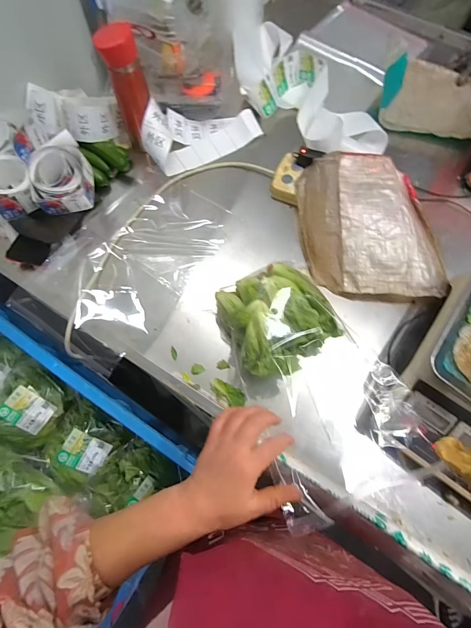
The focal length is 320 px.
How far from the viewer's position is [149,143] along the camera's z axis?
2.034ft

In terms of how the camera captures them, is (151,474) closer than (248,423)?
No

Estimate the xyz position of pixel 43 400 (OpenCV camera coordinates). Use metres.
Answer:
(-0.359, 0.162, 0.605)

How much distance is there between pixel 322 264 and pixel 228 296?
196 millimetres

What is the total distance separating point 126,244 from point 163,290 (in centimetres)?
11.8

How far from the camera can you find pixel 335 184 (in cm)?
59.1

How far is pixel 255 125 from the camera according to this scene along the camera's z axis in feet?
2.273

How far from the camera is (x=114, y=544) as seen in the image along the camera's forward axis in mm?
299

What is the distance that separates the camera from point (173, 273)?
60.7 cm

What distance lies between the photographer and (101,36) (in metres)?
0.503

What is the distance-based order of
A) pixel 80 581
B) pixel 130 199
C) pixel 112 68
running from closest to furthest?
1. pixel 80 581
2. pixel 112 68
3. pixel 130 199

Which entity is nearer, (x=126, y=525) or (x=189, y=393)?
(x=126, y=525)

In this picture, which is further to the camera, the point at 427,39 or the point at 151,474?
the point at 427,39

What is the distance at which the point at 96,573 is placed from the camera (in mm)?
283

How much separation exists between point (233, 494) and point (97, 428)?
1.248ft

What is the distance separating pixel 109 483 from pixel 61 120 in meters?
0.677

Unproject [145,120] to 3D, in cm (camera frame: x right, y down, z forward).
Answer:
(-17.0, -36.6, 61.0)

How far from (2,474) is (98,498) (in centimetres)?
14.9

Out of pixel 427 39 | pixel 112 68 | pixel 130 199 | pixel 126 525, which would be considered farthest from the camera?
pixel 427 39

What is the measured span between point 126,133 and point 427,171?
0.662 m

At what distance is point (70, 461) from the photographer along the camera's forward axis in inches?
22.34

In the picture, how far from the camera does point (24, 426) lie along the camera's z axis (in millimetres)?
579

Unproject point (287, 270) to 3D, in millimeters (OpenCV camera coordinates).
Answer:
(81, -67, 505)
